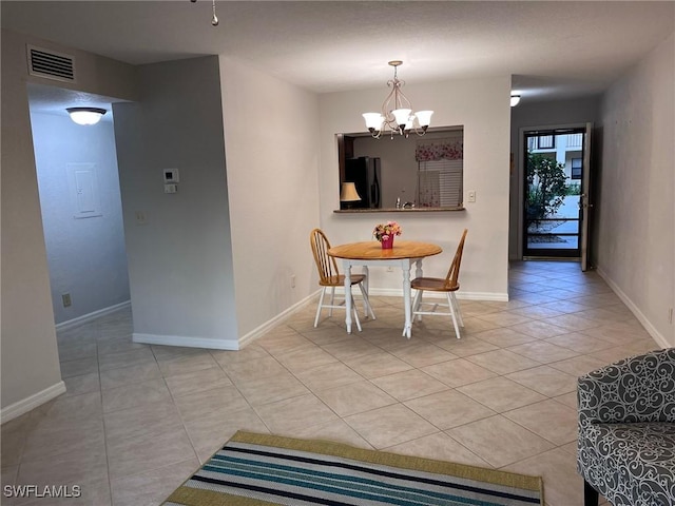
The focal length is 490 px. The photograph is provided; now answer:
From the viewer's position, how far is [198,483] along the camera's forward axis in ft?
7.20

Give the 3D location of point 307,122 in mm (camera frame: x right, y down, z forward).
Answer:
(-324, -1404, 5270)

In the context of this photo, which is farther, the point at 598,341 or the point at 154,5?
the point at 598,341

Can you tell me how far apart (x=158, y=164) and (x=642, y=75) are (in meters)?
4.22

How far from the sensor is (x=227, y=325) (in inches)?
156

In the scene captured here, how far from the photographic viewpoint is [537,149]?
751 cm

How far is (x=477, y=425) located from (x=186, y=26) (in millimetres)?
2848

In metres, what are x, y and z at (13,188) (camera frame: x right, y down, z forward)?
(-1.95, -0.39, 2.94)

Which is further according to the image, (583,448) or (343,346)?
(343,346)

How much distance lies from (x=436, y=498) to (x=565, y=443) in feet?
2.72

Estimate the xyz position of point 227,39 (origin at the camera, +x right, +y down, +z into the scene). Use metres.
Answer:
(-0.73, -1.42, 3.26)

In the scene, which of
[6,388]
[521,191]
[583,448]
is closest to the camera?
[583,448]

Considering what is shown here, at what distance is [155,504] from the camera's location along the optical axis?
81.7 inches

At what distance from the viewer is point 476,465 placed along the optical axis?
2264 millimetres

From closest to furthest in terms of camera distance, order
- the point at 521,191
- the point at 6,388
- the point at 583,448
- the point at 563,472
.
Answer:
the point at 583,448
the point at 563,472
the point at 6,388
the point at 521,191

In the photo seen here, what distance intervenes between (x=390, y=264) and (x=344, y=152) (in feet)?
7.44

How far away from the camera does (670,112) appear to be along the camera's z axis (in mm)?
3572

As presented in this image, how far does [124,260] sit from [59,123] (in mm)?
1610

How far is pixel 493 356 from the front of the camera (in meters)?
3.60

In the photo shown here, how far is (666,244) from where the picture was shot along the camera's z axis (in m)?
3.63

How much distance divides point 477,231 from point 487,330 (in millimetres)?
1289

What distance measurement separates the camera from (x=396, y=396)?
3000 mm
